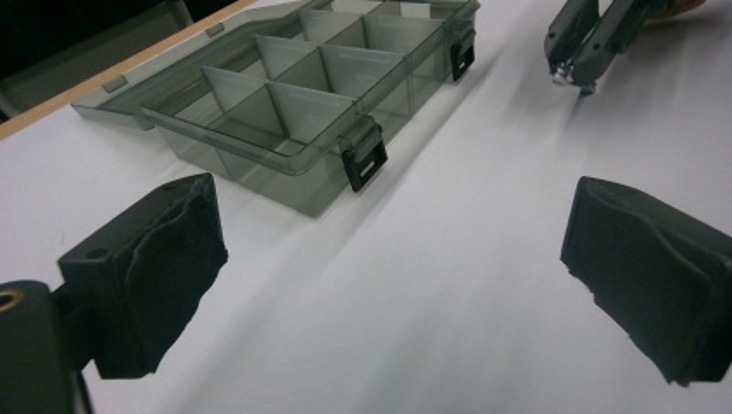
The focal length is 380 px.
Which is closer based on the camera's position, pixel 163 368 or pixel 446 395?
pixel 446 395

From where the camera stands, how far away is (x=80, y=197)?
0.237 metres

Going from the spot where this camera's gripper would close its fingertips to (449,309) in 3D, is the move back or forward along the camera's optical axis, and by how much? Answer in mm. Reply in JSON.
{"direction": "forward", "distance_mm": 37}

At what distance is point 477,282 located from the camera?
0.152 m

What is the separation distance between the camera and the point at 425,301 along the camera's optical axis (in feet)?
0.490

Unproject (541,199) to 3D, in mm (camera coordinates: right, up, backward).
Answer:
(83, 4, -177)

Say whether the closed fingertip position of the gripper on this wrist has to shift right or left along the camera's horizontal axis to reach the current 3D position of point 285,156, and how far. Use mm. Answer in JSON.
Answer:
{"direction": "left", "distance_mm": 39}

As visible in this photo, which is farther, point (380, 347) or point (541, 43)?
point (541, 43)

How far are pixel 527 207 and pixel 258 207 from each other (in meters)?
0.137

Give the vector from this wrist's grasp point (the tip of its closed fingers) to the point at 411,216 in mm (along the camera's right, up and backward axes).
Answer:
(17, -9, -74)

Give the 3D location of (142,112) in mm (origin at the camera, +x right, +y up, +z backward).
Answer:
(-133, 56, -222)

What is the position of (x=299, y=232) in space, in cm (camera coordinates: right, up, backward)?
(-3.3, -1.2, -18.6)

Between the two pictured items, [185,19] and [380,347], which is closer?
[380,347]

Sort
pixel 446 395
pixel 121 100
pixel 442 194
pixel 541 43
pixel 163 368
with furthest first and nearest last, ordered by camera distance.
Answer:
pixel 121 100 → pixel 541 43 → pixel 442 194 → pixel 163 368 → pixel 446 395

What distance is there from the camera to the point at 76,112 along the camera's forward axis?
1.068ft

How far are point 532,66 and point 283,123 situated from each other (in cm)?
17.6

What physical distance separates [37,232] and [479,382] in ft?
0.832

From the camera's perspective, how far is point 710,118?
0.647ft

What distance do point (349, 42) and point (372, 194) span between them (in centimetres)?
12.5

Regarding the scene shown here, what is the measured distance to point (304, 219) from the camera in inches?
7.54

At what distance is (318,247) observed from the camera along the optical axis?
0.178 m

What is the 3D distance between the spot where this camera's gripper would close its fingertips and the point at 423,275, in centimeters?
6.4

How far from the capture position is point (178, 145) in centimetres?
22.8

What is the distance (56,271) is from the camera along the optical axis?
194 millimetres

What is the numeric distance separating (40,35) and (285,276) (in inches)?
71.35

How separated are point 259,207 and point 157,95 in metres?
0.102

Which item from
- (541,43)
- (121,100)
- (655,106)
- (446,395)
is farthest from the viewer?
(121,100)
